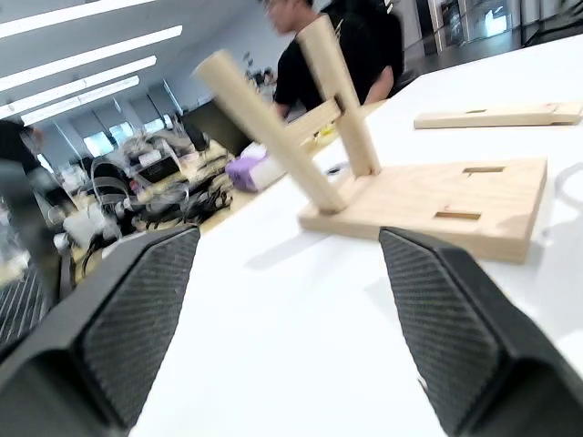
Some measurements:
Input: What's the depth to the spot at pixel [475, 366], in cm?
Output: around 5.4 cm
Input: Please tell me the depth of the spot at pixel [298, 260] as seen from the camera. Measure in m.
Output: around 0.342 m
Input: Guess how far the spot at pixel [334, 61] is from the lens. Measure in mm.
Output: around 325 mm
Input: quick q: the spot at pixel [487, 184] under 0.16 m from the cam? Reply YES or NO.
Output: NO
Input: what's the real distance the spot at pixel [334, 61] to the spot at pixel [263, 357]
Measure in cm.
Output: around 32.8 cm
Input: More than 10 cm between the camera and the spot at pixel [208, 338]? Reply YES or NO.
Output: YES
